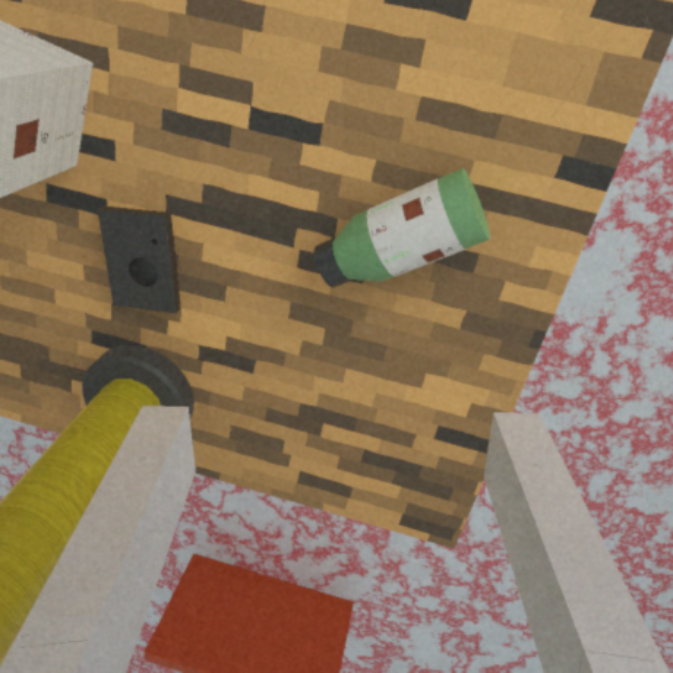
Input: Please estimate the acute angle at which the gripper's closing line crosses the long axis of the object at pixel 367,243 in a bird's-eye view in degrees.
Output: 28
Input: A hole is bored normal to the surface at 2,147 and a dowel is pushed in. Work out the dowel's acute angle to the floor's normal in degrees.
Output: 90
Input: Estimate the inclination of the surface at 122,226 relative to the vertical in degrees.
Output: 90
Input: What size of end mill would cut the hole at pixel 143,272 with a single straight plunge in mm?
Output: 23
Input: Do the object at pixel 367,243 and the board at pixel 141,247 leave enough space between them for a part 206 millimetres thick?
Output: No.
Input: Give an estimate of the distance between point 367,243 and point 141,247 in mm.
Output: 173
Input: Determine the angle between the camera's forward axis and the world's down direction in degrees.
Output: 32
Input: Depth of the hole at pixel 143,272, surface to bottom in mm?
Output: 8
